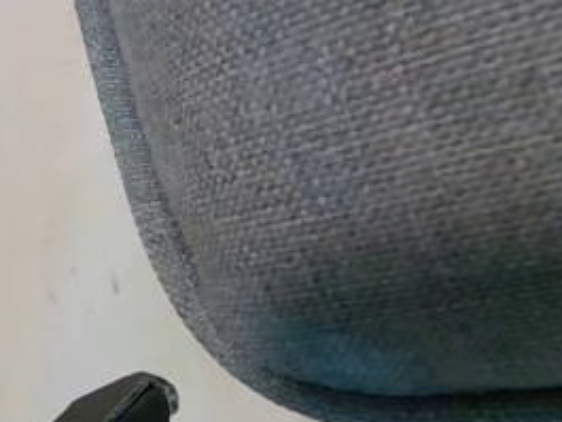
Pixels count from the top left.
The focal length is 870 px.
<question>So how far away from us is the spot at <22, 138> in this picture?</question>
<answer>approx. 50.3 cm</answer>
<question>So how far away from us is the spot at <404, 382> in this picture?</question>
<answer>approx. 9.7 cm</answer>
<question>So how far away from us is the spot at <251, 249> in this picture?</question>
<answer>approx. 8.8 cm</answer>
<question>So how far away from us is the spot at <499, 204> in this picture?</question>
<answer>approx. 7.4 cm</answer>
